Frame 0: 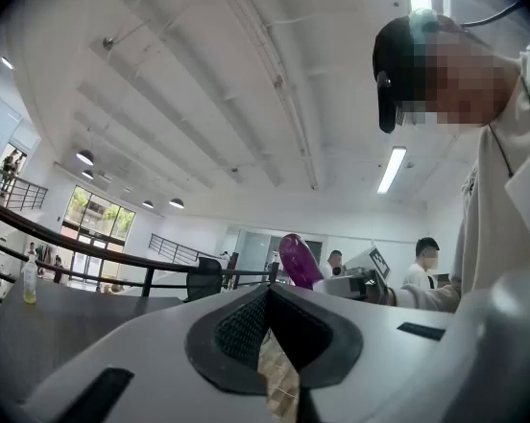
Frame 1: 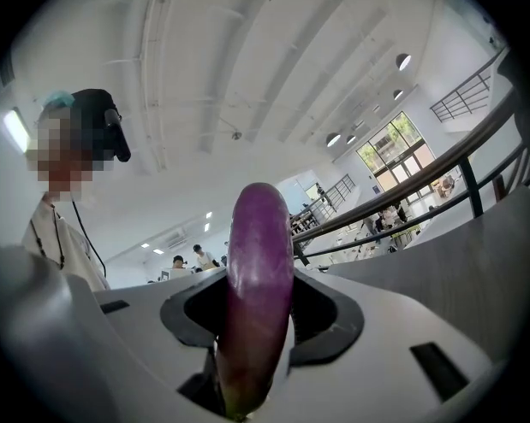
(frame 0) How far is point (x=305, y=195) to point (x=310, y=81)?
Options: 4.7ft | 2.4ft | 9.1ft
9.1ft
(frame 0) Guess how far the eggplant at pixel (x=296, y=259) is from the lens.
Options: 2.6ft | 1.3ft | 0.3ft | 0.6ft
0.6ft
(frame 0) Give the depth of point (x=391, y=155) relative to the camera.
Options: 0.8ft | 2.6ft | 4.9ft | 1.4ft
4.9ft
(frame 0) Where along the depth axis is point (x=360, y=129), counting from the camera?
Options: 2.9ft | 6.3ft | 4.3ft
6.3ft
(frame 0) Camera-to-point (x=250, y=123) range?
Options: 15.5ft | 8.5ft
8.5ft
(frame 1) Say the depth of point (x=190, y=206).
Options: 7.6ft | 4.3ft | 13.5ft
7.6ft
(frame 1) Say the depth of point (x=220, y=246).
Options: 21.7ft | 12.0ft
21.7ft
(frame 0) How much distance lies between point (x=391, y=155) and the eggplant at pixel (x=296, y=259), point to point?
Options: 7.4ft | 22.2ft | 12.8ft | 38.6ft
7.4ft
